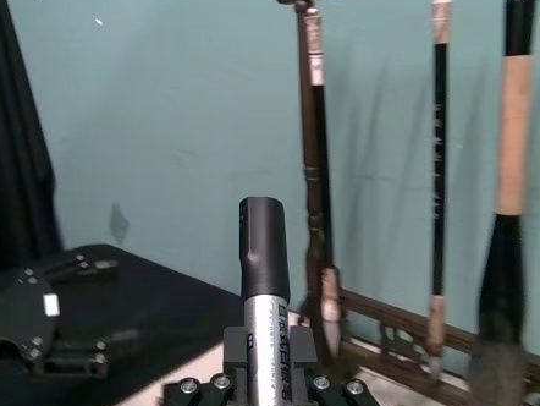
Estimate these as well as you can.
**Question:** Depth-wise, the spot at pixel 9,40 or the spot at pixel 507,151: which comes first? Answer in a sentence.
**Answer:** The spot at pixel 9,40 and the spot at pixel 507,151 differ in depth, and the closer of them is the spot at pixel 507,151.

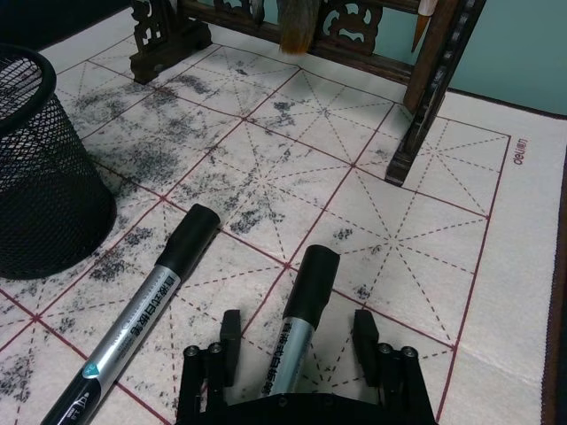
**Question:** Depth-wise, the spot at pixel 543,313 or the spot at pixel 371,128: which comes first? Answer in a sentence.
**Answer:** The spot at pixel 543,313 and the spot at pixel 371,128 differ in depth, and the closer of them is the spot at pixel 543,313.

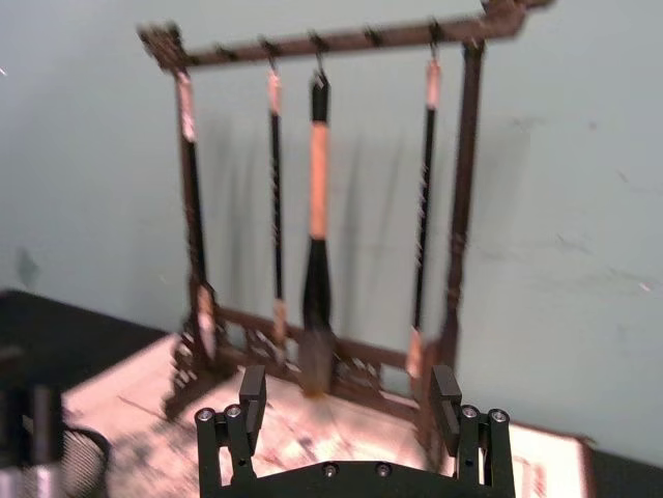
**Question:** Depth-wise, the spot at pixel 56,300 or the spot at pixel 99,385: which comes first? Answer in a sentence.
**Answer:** The spot at pixel 56,300 and the spot at pixel 99,385 differ in depth, and the closer of them is the spot at pixel 99,385.

